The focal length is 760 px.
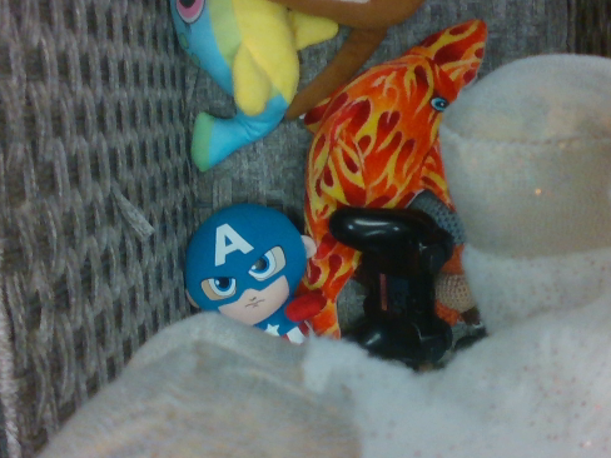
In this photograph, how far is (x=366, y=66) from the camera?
0.683 meters

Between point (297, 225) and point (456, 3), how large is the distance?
246mm

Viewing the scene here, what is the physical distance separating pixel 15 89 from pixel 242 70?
0.260 metres

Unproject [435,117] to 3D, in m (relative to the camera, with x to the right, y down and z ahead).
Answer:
(0.108, -0.094, 0.630)

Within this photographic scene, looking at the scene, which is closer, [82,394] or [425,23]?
[82,394]

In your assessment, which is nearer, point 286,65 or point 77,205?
point 77,205

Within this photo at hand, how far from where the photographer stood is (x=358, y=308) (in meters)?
0.700

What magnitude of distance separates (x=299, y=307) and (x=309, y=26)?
248mm

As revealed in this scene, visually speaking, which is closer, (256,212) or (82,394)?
(82,394)

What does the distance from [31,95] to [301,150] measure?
31.8 centimetres

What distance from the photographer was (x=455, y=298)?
1.976ft

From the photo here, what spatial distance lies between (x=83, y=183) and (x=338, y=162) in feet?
0.722

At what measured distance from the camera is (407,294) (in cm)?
59.5

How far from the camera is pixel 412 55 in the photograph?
25.14 inches

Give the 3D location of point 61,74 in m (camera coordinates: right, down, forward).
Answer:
(-0.146, -0.093, 0.457)

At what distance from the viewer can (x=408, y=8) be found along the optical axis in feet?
2.024

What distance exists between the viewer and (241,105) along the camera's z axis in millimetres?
648

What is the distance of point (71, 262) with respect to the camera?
1.528 feet

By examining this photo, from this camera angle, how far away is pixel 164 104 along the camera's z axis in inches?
25.27

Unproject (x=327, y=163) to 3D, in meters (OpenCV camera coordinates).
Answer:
(0.018, -0.055, 0.631)

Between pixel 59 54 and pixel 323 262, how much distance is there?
0.962 feet
